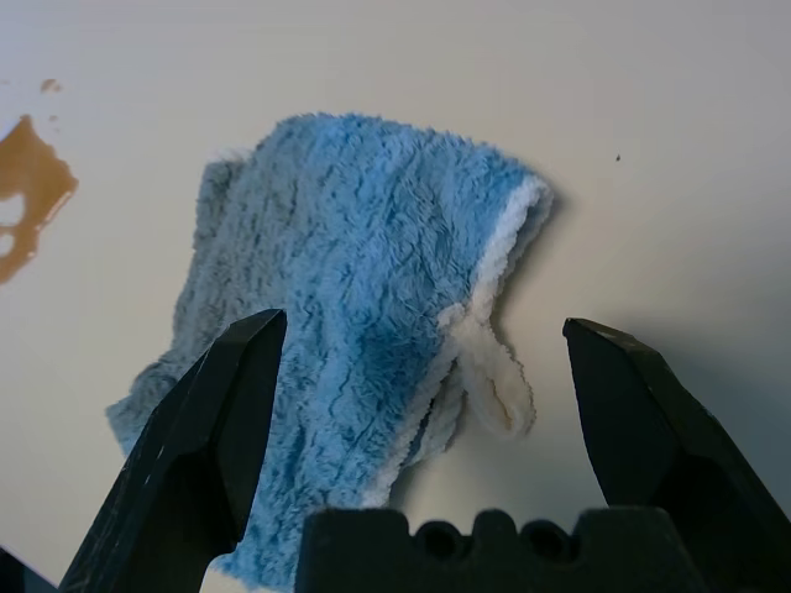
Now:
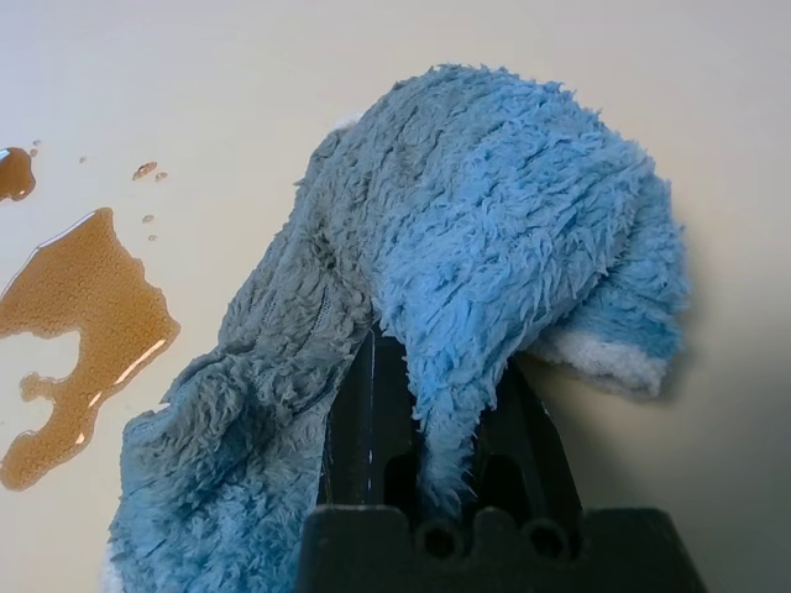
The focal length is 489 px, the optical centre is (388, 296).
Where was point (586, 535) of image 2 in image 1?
on the gripper
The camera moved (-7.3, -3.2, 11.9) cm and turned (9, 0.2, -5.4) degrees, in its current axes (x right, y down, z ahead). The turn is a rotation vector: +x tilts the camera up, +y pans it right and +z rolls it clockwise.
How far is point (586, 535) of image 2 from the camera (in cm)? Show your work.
Match in image 1: it moves with the camera, so can't triangulate
Depth ≈ 6.1 cm
